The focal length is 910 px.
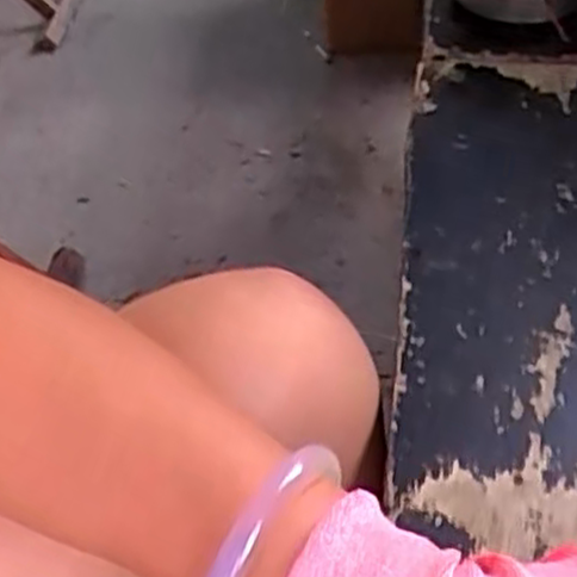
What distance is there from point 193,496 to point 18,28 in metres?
1.602

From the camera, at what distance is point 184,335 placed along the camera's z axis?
1.105ft

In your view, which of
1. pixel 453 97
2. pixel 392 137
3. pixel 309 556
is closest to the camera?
pixel 309 556

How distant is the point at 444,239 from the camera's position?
456 mm

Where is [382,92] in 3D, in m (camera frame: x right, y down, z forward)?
(0.149, -0.313, 1.428)

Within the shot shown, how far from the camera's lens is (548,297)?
425mm

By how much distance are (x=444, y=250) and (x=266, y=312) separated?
0.122 m

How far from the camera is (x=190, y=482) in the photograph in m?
0.276

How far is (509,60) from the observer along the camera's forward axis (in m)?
0.558

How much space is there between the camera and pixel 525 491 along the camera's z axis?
362mm

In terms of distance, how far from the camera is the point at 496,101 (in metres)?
0.538

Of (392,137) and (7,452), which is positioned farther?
(392,137)

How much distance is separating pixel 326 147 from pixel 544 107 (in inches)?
36.33

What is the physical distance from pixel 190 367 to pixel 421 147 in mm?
235

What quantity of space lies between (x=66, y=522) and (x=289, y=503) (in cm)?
8.2

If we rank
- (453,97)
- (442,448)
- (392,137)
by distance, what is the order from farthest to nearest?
(392,137) → (453,97) → (442,448)

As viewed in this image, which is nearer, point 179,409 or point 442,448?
point 179,409

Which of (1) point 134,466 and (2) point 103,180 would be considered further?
(2) point 103,180

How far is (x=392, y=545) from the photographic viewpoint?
0.813 ft

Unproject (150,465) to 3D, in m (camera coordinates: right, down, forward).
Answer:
(-0.042, 0.054, 0.283)

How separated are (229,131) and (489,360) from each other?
114.3 centimetres

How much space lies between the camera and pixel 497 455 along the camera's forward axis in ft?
1.216

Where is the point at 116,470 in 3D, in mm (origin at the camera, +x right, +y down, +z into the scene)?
(-53, 56, 287)
